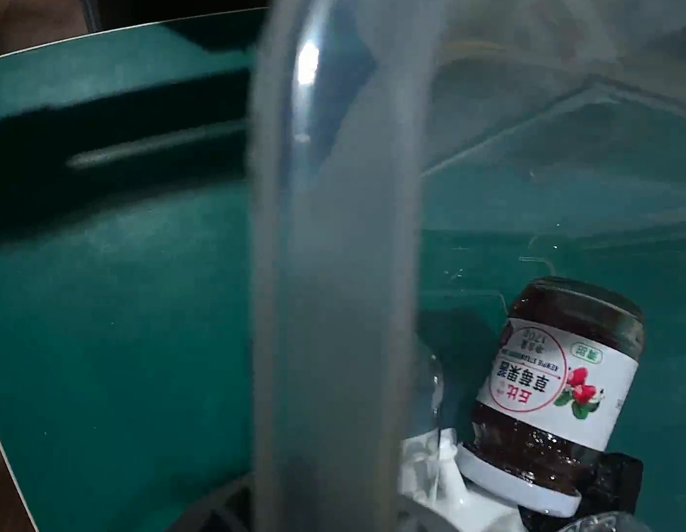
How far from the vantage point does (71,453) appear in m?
0.231

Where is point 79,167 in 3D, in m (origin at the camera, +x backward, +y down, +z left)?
(-0.249, -0.056, 0.141)

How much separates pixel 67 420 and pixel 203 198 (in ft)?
0.471

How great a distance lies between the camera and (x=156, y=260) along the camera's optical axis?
260mm

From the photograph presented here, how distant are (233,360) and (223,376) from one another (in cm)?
1.1

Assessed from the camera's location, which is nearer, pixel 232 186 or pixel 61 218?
pixel 61 218

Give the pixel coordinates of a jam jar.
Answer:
(561, 387)

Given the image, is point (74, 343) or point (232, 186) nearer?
point (74, 343)

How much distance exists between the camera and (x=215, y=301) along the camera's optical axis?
270 millimetres

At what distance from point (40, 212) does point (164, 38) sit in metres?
0.122

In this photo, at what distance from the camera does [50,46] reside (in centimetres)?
24.8

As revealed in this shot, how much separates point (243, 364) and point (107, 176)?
12.9cm

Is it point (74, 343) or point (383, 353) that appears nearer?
point (383, 353)

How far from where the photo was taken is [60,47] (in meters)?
0.250

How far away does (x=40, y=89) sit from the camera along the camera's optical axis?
0.803ft

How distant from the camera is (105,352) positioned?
0.244 m

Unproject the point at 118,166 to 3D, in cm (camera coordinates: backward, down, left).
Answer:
(-25.7, -5.7, 12.2)

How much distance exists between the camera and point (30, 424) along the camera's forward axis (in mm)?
225
